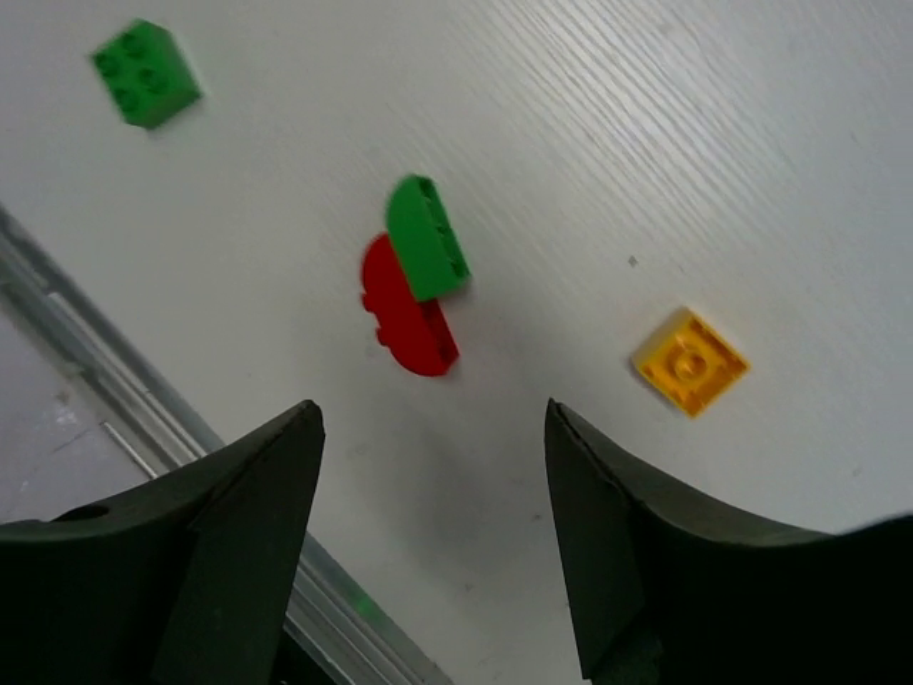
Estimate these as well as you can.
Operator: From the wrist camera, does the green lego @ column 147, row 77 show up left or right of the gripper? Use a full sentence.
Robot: Horizontally, the green lego @ column 147, row 77 is offset from the gripper to the left.
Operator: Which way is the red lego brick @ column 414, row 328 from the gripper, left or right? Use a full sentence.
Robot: The lateral correction needed for the red lego brick @ column 414, row 328 is to the left.
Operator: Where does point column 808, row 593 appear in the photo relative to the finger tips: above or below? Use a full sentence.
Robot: In the photo, point column 808, row 593 is below the finger tips.
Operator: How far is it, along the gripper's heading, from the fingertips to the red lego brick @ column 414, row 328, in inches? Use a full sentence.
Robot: Depth-wise, along the approach, the red lego brick @ column 414, row 328 lies in front of the fingers by 2.8 in.
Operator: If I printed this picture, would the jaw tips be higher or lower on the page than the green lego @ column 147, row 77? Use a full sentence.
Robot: In the picture, the jaw tips appear lower than the green lego @ column 147, row 77.
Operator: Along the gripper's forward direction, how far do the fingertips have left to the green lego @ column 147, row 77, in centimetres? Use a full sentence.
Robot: Ignoring sideways offset, the green lego @ column 147, row 77 is ahead of the fingertips along the gripper's pointing direction by 16.1 cm.
